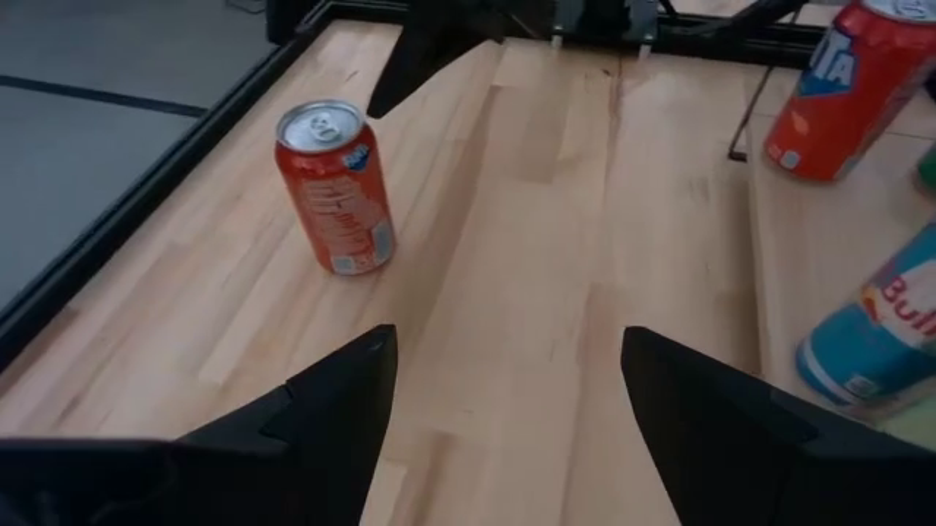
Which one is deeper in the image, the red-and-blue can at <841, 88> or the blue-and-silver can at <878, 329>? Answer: The red-and-blue can
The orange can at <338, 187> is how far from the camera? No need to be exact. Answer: 30 centimeters
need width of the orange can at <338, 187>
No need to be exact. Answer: 6 centimeters
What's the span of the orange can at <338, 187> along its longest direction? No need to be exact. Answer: 13 centimeters
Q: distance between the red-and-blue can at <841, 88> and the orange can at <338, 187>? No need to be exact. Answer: 33 centimeters
